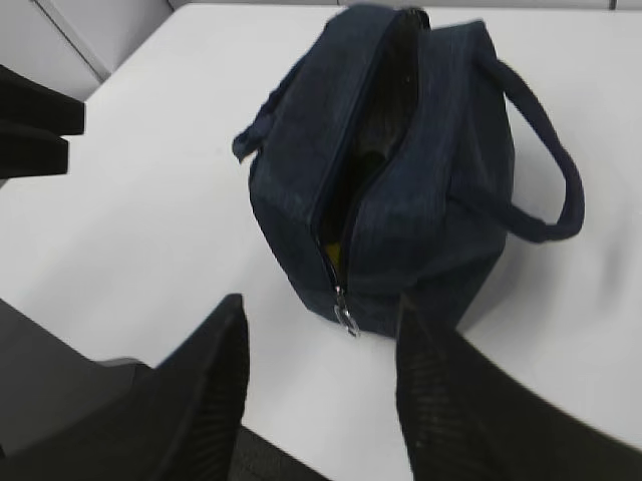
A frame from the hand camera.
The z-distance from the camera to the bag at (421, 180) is 27cm.
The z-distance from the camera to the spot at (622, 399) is 33cm.
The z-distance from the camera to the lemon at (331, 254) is 32cm.
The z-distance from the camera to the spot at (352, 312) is 37cm.
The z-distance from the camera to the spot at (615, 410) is 33cm.
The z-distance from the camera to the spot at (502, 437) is 6cm.
